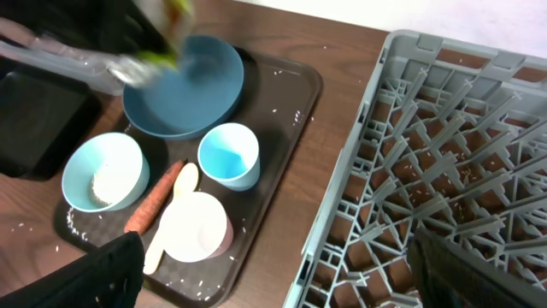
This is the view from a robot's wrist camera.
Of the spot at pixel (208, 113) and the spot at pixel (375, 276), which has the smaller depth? the spot at pixel (375, 276)
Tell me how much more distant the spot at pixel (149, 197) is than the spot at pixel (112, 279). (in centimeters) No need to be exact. 32 centimetres
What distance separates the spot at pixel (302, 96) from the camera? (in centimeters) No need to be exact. 46 centimetres
